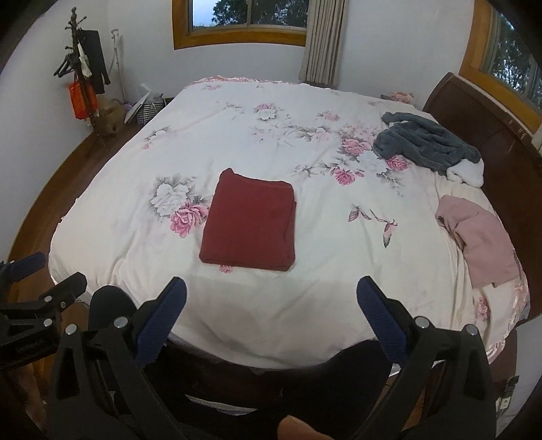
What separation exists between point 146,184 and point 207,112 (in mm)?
609

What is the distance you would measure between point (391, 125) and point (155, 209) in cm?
124.6

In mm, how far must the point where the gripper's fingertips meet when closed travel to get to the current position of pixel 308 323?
367

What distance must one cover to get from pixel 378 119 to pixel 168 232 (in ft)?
4.140

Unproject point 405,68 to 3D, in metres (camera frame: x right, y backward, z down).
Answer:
(1.291, -1.293, -1.502)

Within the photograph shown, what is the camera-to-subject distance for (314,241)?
0.549m

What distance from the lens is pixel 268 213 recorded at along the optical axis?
1.842 feet

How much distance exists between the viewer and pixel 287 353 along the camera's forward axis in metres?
0.400

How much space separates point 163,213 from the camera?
22.22 inches

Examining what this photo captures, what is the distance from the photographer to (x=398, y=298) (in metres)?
0.457

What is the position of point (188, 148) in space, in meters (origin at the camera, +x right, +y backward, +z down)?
(-0.359, -0.781, -0.307)

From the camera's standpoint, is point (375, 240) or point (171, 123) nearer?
point (375, 240)

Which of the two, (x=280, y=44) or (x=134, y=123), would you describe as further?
(x=134, y=123)

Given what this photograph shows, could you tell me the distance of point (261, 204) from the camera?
57.7 cm

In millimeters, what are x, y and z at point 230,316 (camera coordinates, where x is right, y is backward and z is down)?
(-99, -428, 215)

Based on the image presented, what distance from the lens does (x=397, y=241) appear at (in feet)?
1.819

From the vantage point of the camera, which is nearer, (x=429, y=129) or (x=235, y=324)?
(x=235, y=324)

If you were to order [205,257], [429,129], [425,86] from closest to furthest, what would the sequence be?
[205,257]
[429,129]
[425,86]

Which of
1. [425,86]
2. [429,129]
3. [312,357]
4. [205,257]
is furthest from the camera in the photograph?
[425,86]

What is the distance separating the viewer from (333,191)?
26.31 inches

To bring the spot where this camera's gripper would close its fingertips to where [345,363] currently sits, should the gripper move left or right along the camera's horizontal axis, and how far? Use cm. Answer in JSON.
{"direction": "right", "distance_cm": 15.5}

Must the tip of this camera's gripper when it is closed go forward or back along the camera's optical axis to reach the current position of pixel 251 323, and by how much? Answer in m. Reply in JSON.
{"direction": "forward", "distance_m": 0.295}

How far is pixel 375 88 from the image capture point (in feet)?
5.196

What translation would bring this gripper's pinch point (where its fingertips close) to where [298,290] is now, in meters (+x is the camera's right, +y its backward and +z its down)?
(0.056, -0.343, 0.126)

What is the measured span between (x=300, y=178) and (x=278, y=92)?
880mm

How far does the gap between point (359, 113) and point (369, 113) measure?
0.081 metres

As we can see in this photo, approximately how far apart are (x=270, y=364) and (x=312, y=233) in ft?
1.195
